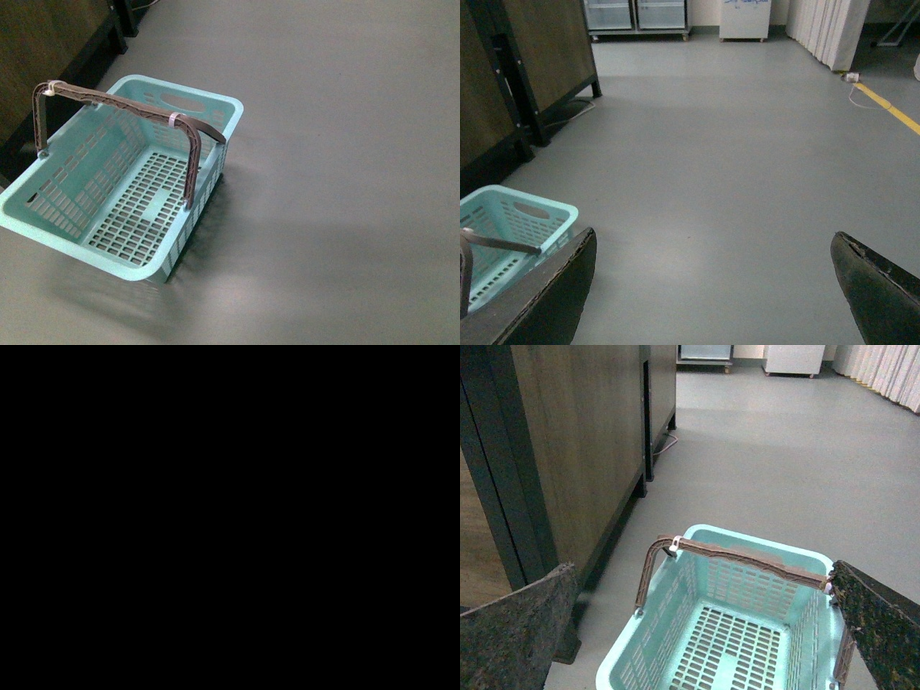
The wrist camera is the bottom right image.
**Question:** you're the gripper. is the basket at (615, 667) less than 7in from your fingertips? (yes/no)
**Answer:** no

